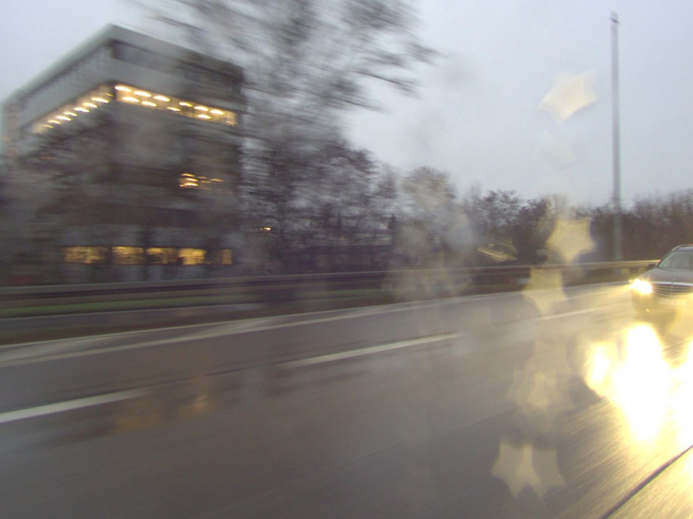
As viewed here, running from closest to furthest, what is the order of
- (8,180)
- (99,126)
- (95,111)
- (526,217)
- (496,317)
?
1. (496,317)
2. (95,111)
3. (99,126)
4. (8,180)
5. (526,217)

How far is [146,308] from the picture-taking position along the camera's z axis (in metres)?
22.0

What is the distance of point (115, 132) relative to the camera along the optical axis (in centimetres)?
1147

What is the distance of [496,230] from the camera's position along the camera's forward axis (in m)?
54.7

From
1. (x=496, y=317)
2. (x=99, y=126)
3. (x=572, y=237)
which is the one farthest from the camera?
(x=572, y=237)

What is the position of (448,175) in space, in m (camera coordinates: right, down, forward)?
(8.66, -6.92, 43.95)

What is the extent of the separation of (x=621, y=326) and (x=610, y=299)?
5.17 m

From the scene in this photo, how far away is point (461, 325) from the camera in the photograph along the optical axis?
9.42 meters

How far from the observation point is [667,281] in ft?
35.6

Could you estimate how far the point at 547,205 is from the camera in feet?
216

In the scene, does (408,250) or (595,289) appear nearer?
(595,289)

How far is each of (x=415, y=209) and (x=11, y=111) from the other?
2080 inches

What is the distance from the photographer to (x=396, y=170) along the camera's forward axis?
4630cm

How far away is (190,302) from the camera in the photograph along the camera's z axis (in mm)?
24031

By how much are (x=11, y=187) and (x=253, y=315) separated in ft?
71.0

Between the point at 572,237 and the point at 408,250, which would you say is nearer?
the point at 408,250

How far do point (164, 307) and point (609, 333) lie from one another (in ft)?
60.6

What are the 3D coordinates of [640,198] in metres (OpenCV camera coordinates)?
(20.56, -4.15, 36.44)

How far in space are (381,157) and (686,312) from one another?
34.5 meters

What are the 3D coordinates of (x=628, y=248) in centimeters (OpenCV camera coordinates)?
(1820, -68, 3377)

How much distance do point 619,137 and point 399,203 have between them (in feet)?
68.9

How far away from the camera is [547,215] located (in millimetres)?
63586

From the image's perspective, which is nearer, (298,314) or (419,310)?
(298,314)
